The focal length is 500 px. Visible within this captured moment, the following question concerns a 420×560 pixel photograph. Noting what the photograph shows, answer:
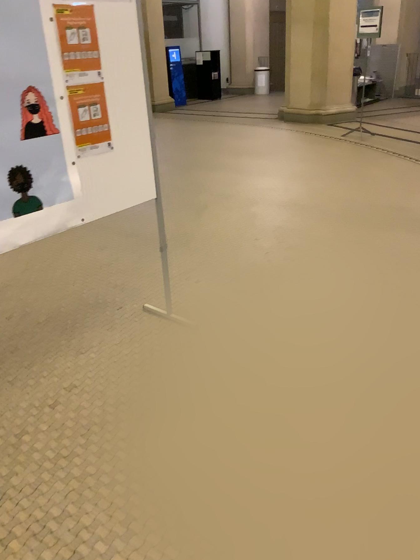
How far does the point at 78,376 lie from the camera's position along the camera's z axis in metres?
2.45

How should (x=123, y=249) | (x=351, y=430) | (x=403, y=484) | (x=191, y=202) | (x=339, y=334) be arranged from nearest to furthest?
1. (x=403, y=484)
2. (x=351, y=430)
3. (x=339, y=334)
4. (x=123, y=249)
5. (x=191, y=202)

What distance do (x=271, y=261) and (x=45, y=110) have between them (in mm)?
2044

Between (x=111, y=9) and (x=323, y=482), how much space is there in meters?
2.08

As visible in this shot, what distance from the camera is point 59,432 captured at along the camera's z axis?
2095 mm

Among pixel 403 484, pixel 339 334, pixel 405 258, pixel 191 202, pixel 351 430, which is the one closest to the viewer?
pixel 403 484

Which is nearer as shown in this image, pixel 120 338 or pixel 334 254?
pixel 120 338

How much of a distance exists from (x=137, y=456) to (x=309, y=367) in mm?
941

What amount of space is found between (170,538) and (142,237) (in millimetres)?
2856

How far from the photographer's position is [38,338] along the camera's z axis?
9.16 ft

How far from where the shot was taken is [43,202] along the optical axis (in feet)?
6.71

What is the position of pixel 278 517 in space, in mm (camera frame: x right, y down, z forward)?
(229, 793, 1688)

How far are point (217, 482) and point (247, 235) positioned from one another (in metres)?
2.53

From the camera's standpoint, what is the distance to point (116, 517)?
1.72 meters

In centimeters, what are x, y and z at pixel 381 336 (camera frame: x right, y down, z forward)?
(91, 30, 265)

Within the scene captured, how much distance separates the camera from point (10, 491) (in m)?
1.84

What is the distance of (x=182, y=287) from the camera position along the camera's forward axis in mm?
3297

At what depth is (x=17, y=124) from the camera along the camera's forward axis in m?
1.89

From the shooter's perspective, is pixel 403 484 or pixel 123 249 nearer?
pixel 403 484

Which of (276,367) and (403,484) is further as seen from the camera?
(276,367)

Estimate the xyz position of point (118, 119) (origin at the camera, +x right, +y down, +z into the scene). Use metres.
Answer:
(-0.42, -0.74, 2.29)

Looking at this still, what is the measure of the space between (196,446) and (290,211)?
2.96 metres

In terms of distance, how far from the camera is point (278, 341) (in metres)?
2.66
